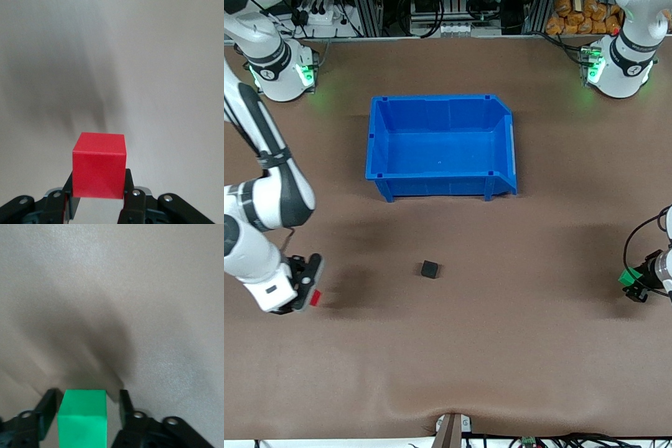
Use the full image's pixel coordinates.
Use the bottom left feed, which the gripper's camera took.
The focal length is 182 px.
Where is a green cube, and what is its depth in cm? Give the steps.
Position in the image: (82, 417)
Edge pixels: (56, 418), (107, 418)
Size in pixels = 107 - 56 = 51 px
Physical size ≈ 3.3 cm
Distance = focal length · physical size / size in pixels = 182 · 3.3 / 51 = 11.8 cm
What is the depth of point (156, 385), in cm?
14.5
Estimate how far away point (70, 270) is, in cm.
12.3
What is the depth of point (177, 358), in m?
0.14
